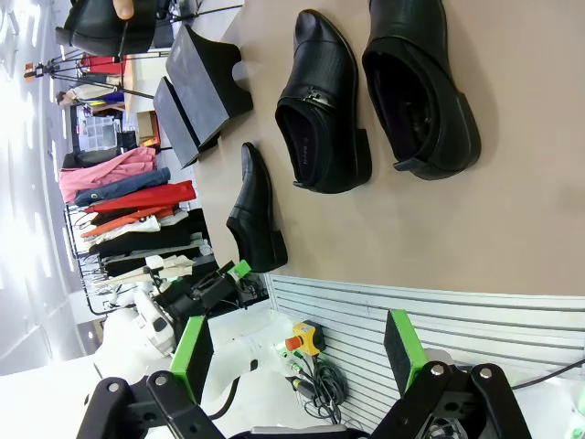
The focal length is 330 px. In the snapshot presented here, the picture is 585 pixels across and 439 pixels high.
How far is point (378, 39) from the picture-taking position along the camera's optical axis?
252 mm

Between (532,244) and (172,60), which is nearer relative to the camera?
(532,244)

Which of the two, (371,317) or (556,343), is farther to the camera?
(371,317)

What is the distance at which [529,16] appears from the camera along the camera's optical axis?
19.8 centimetres

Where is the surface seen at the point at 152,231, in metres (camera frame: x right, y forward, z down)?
(-0.873, 1.959, 0.040)

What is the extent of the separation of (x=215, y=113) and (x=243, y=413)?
1.008 metres

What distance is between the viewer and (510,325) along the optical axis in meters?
0.418

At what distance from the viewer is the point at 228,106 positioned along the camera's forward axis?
635 millimetres

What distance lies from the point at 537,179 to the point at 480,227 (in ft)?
0.278

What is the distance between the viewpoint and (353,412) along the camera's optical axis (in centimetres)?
86.8

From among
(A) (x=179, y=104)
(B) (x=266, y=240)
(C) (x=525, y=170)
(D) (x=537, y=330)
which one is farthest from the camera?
(A) (x=179, y=104)

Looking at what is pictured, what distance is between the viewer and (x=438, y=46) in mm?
256

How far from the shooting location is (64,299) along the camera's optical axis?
16.001 ft

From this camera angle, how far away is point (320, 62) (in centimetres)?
39.7

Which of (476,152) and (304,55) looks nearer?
(476,152)

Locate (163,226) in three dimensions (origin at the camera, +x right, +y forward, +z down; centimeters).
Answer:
(-82.6, 203.2, 0.6)

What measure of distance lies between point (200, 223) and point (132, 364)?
1780 millimetres

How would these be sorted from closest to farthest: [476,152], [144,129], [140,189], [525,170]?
[525,170]
[476,152]
[140,189]
[144,129]

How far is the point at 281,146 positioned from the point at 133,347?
0.446 meters

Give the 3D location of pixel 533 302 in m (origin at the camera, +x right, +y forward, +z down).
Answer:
(0.347, 0.380, 0.110)

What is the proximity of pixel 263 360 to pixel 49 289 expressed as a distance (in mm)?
5157

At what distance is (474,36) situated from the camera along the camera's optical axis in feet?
0.834

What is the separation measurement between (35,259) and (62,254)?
4.146ft
